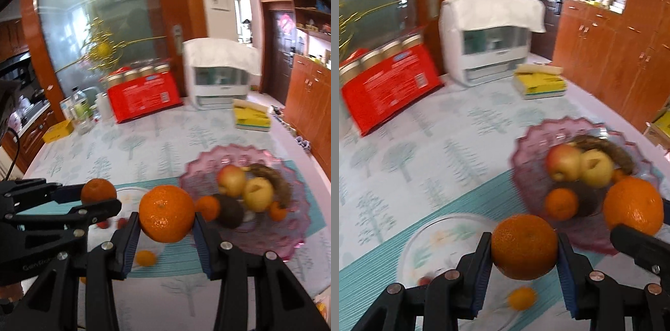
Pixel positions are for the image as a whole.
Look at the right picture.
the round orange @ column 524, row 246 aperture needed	1.4 in
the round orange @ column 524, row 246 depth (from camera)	3.8 in
